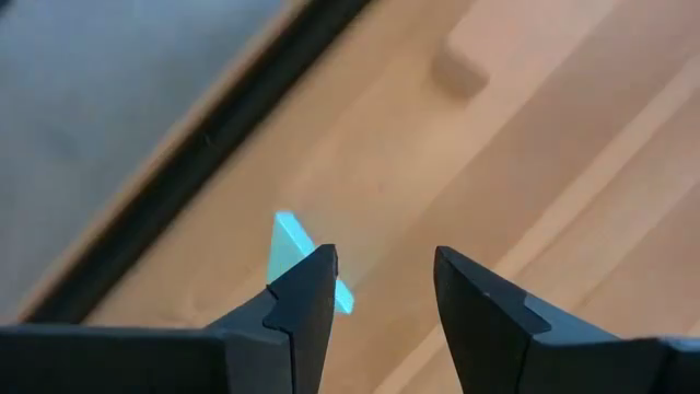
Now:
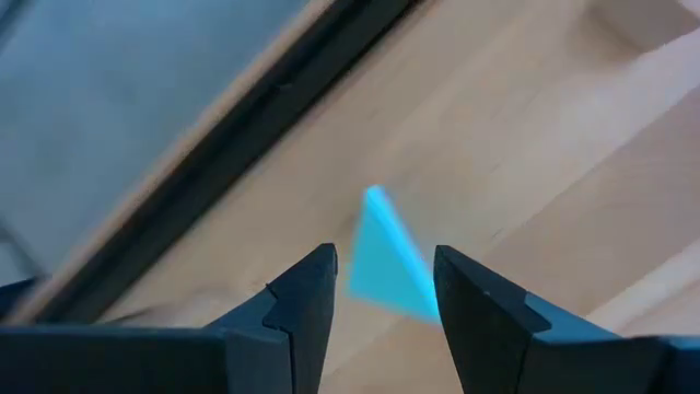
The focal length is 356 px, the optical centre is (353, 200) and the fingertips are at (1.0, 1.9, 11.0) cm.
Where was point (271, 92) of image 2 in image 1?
[200, 141]
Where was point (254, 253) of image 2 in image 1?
[194, 278]
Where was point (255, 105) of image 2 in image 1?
[189, 150]
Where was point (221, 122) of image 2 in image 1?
[161, 167]
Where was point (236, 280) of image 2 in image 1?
[181, 304]
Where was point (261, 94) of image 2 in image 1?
[193, 142]
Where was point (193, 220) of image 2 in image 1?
[140, 253]
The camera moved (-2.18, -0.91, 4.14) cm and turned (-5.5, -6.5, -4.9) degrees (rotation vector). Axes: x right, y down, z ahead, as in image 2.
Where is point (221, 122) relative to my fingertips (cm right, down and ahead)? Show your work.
Match in image 1: (161, 167)
Lens distortion: small, but there's too little parallax to triangulate reliably
Depth by eye ≈ 14.6 cm
Right of the camera = (x - centre x) * depth / focal length = (221 - 353) * 14.6 / 356 = -5.4 cm
Down from the camera = (y - centre y) * depth / focal length = (122 - 200) * 14.6 / 356 = -3.2 cm
From the fingertips = (right, down, depth) - fingertips = (-5.4, -3.2, 14.6) - (1.0, 1.9, 11.0) = (-6.4, -5.1, 3.6) cm
If I closed now, would that point be between the fingertips? no
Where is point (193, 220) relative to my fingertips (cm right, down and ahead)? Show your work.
Match in image 1: (140, 253)
Lens distortion: small
Corrected for the turn = (140, 253) rotated by (5.5, 6.5, 4.9) degrees = (191, 201)
Shift in y = 201 - 220 = -19 px
Pixels from centre = 201 - 200 = 1 px
Depth = (focal length * move down - pixels from centre * move ahead) / shift = (356 * (-0.91) - 1 * 4.14) / (-19) = (-323.96 - 4.14) / (-19) = -328.1 / (-19) = 17.3 cm
Right of the camera = (x - centre x) * depth / focal length = (193 - 353) * 17.3 / 356 = -7.8 cm
Down from the camera = (y - centre y) * depth / focal length = (220 - 200) * 17.3 / 356 = 1.0 cm
From the fingertips = (right, down, depth) - fingertips = (-7.8, 1.0, 17.3) - (1.0, 1.9, 11.0) = (-8.8, -0.9, 6.3) cm
If I closed now, would that point be between the fingertips? no
